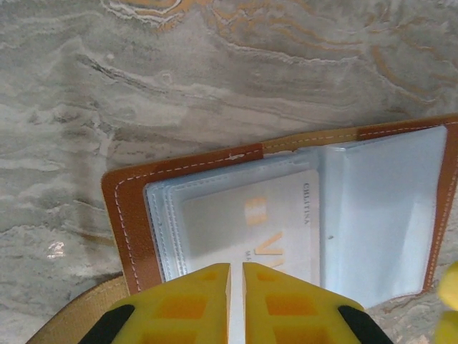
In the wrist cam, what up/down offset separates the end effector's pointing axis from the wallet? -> Roughly 11 mm up.
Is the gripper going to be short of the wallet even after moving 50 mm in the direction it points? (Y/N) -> N
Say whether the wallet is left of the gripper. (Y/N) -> N
